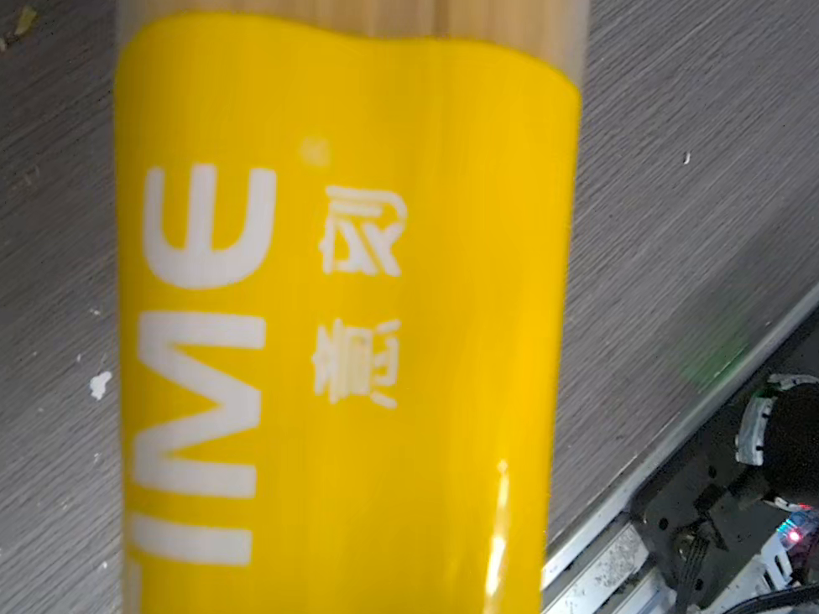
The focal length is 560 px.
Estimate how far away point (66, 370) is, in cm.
22.7
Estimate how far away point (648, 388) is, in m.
0.30
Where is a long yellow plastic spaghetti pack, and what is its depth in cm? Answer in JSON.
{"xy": [344, 176], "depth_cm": 5.6}
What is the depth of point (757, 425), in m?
0.30
